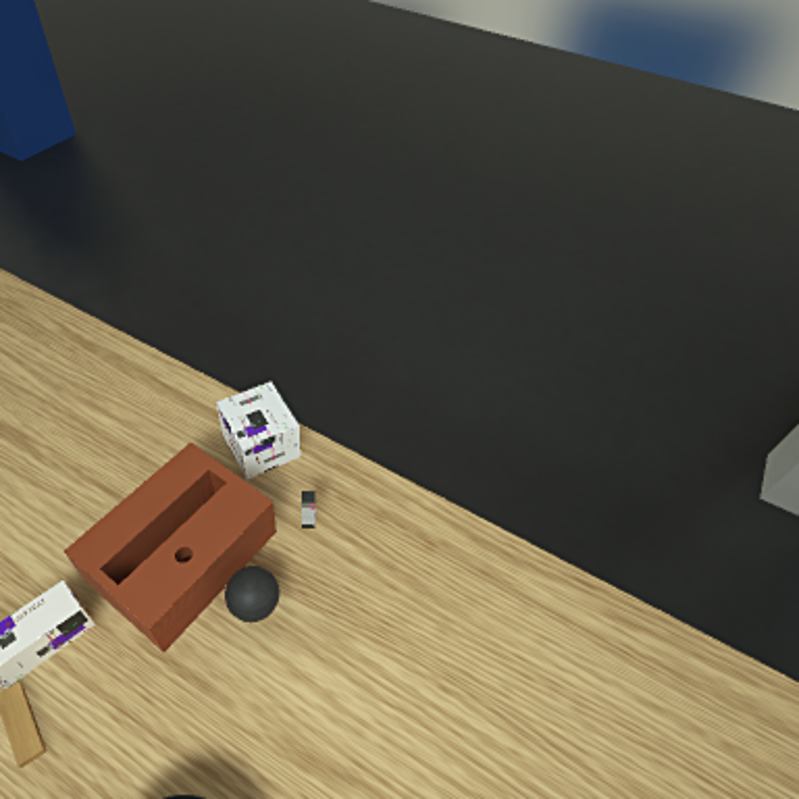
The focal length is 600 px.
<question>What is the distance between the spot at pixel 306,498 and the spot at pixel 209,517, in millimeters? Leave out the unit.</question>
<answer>108</answer>
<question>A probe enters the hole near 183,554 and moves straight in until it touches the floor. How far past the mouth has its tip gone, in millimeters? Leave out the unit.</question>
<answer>23</answer>
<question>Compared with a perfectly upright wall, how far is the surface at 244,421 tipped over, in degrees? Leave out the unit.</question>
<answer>89</answer>
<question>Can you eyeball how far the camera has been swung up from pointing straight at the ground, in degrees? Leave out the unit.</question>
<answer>40</answer>
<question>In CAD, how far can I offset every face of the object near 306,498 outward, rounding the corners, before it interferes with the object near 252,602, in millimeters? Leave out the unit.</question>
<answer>75</answer>
